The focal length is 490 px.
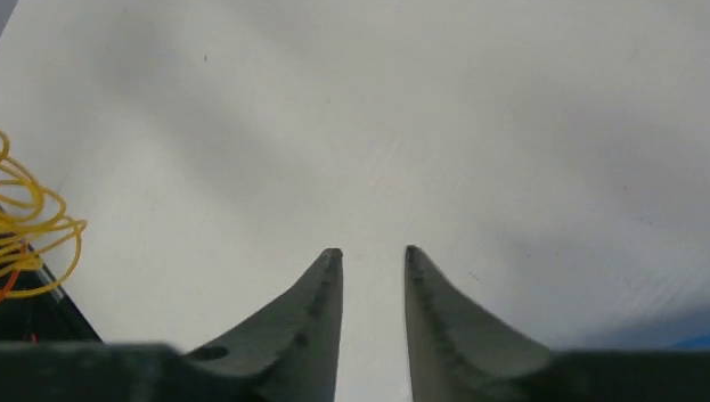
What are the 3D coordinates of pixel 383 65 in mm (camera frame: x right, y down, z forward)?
(22, -101, 365)

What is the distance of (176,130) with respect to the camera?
0.453 metres

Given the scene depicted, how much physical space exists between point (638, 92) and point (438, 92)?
0.126 meters

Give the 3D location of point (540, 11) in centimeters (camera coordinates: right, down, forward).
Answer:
(12.3, -12.5, 31.7)

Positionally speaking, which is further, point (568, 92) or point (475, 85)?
point (475, 85)

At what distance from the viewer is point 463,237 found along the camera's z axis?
0.329 meters

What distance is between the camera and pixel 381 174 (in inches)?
14.13

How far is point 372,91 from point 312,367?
304 mm

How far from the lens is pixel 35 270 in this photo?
0.517m

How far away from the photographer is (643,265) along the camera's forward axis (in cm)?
28.0

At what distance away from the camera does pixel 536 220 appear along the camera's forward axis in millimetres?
309

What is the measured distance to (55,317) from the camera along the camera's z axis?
1.647ft

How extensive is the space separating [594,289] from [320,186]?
8.03 inches

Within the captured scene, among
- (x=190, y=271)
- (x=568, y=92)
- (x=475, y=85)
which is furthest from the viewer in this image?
(x=190, y=271)

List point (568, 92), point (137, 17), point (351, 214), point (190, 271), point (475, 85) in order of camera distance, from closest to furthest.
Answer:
point (568, 92)
point (475, 85)
point (351, 214)
point (190, 271)
point (137, 17)

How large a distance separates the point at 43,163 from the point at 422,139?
0.424 meters

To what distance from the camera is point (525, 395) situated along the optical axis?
4.1 centimetres

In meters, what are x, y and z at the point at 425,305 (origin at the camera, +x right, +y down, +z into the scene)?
(0.014, 0.021, 0.097)

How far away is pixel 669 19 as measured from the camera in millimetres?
283

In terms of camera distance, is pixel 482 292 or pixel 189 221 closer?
pixel 482 292

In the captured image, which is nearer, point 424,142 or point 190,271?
point 424,142

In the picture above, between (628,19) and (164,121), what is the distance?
38.4cm

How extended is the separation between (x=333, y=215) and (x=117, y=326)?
24.7cm
